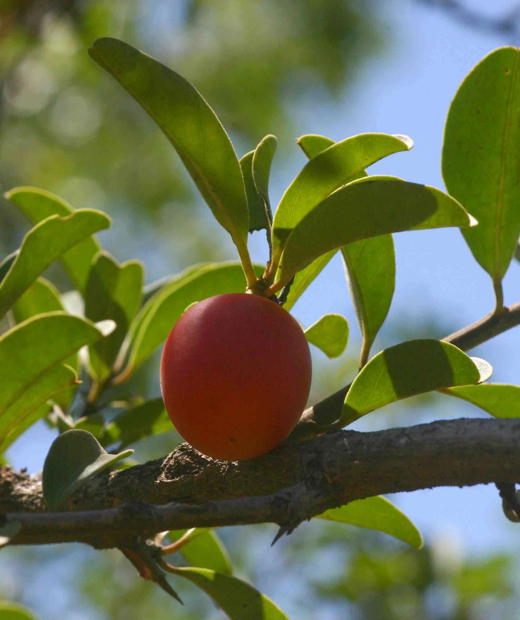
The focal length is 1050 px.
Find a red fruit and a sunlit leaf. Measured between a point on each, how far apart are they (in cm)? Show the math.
Red fruit: at (236, 375), depth ≈ 17.2 cm
Sunlit leaf: at (183, 128), depth ≈ 18.0 cm
Gap in the image plane ≈ 4.3 cm
Depth gap = 18.0 - 17.2 = 0.8 cm
Straight-line distance = √(gap in the image plane² + depth gap²) = √(4.3² + 0.8²) = 4.4 cm
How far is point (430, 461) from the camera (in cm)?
16.7
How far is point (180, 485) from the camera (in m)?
0.19
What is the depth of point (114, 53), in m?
0.18
